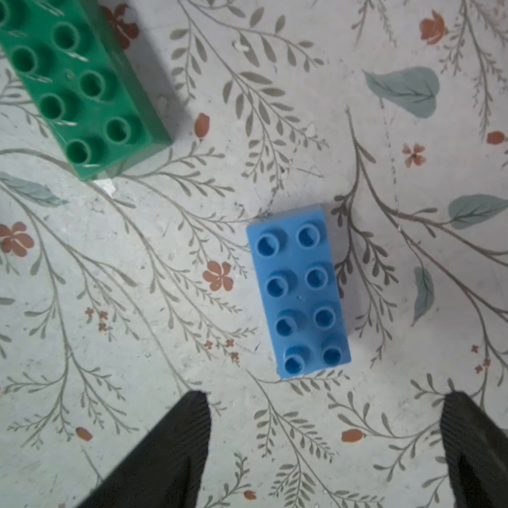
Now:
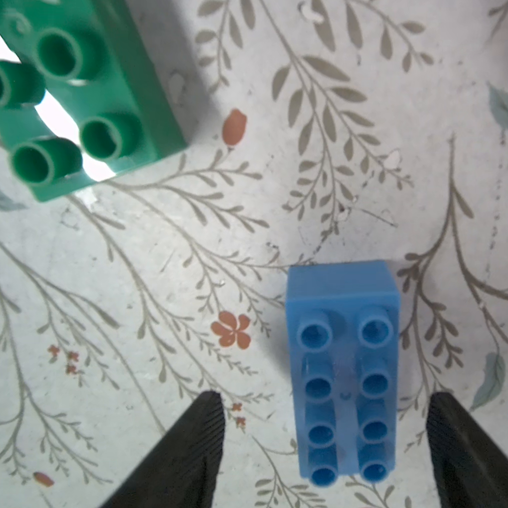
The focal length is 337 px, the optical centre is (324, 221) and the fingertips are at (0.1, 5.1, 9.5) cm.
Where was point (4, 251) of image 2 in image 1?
[54, 237]
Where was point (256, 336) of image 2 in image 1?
[237, 278]
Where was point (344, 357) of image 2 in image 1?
[291, 263]
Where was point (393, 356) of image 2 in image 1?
[326, 258]
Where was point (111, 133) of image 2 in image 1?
[123, 127]
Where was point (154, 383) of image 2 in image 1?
[165, 330]
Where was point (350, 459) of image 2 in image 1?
[313, 351]
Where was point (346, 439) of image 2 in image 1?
[307, 333]
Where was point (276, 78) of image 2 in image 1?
[225, 89]
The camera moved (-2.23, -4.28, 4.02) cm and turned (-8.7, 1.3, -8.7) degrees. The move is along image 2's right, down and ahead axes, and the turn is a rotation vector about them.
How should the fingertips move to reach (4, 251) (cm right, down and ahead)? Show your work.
Same point in image 1: (54, 237)
Lens distortion: small
With the camera's turn undone = (54, 237) rotated by (8.7, -1.3, 8.7) degrees = (42, 143)
Disparity in y = 143 − 251 = -108 px
Pixels from centre = 143 − 221 = -78 px
Depth = (focal length × move down − pixels from centre × move ahead) ÷ disparity = (337 × (-4.28) − (-78) × 4.02) ÷ (-108) = (-1442.36 − (-313.56)) ÷ (-108) = -1128.8 ÷ (-108) = 10.5 cm
Right of the camera = (x − centre x) × depth ÷ focal length = (4 − 324) × 10.5 ÷ 337 = -10.0 cm
Down from the camera = (y − centre y) × depth ÷ focal length = (251 − 221) × 10.5 ÷ 337 = 0.9 cm
From the fingertips = (right, down, depth) − fingertips = (-10.0, 0.9, 10.5) − (0.1, 5.1, 9.5) = (-10.1, -4.2, 1.0) cm
Between the fingers? no
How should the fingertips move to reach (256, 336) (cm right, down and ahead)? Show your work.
Same point in image 1: (237, 278)
Lens distortion: small
With the camera's turn undone = (237, 278) rotated by (8.7, -1.3, 8.7) degrees = (226, 212)
Disparity in y = 212 − 336 = -124 px
Pixels from centre = 212 − 221 = -9 px
Depth = (focal length × move down − pixels from centre × move ahead) ÷ disparity = (337 × (-4.28) − (-9) × 4.02) ÷ (-124) = (-1442.36 − (-36.18)) ÷ (-124) = -1406.18 ÷ (-124) = 11.3 cm
Right of the camera ≈ -2.3 cm
Down from the camera ≈ 3.6 cm
From the fingertips = (right, down, depth) − fingertips = (-2.3, 3.6, 11.3) − (0.1, 5.1, 9.5) = (-2.4, -1.5, 1.8) cm
Between the fingers? no
